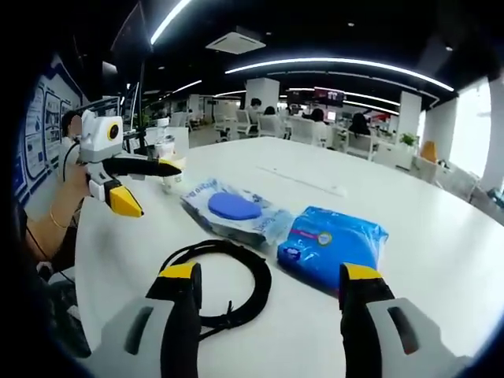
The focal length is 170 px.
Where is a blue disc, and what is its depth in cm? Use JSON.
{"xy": [228, 206], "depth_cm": 29.8}
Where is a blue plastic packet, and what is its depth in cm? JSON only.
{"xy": [326, 239], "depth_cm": 18.7}
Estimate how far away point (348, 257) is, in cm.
16.4
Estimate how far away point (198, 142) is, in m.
4.122
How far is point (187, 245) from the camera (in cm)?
22.7
